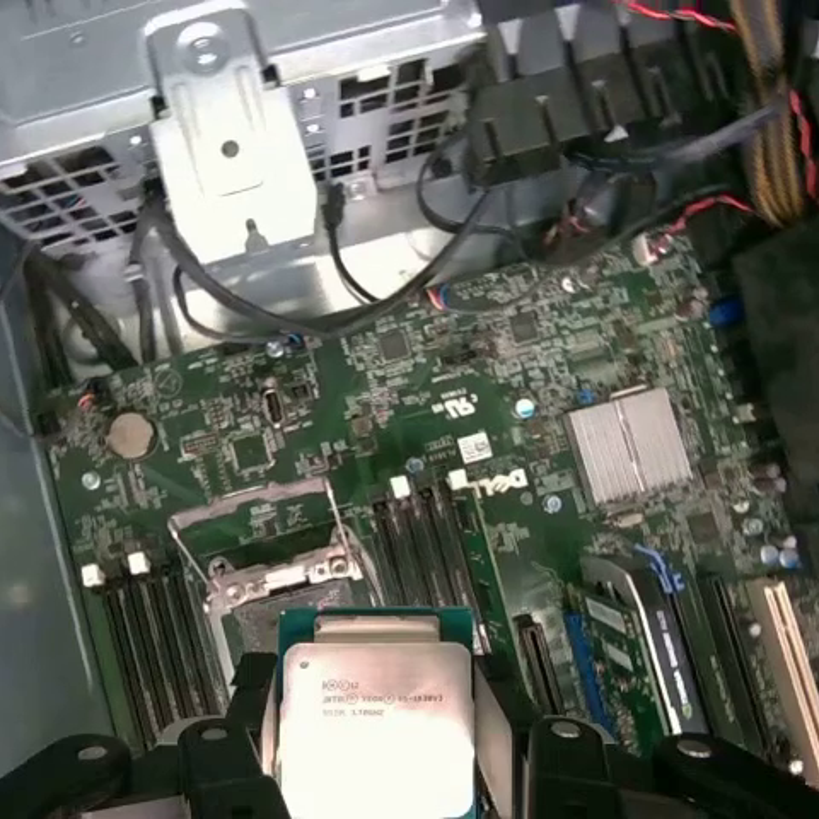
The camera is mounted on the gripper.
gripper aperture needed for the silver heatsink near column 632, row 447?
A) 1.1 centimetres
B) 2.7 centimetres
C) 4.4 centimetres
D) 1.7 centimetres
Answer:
C
